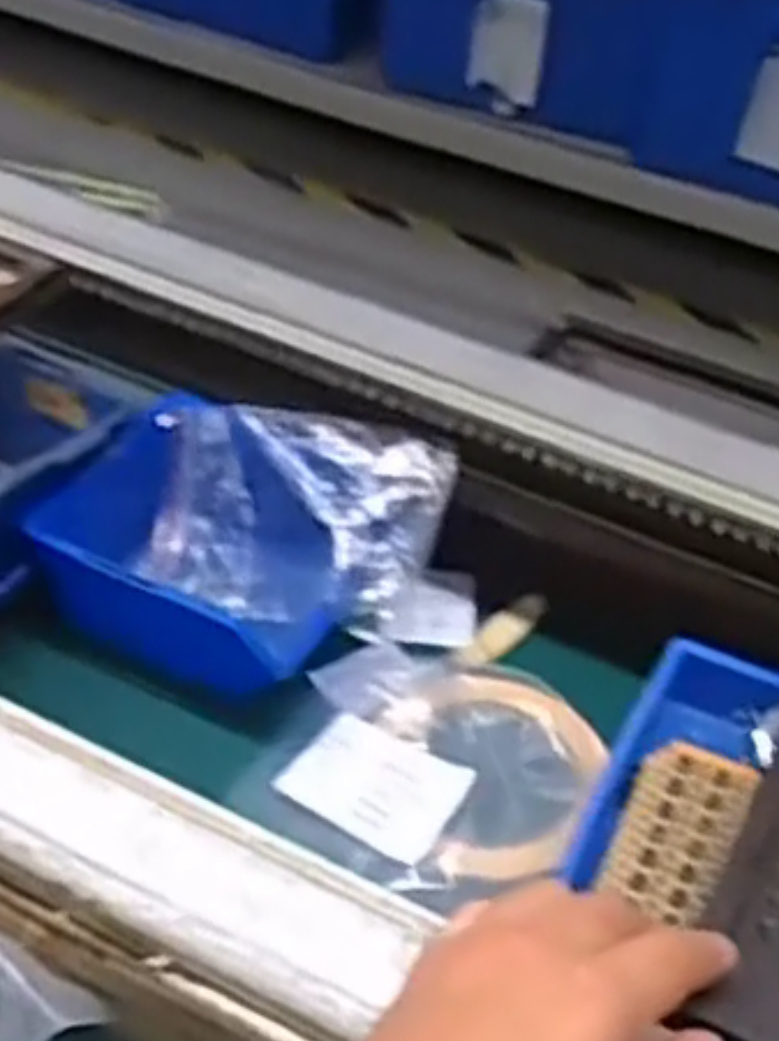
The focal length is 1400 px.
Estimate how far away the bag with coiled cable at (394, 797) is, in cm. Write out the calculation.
Edge pixels: (300, 706), (571, 842)
Actual size ≈ 12.4 cm
Size in pixels = √((571 - 300)² + (842 - 706)²) = 303 px
Distance from the camera = focal length · actual size / size in pixels = 1400 · 12.4 / 303 = 57.3 cm
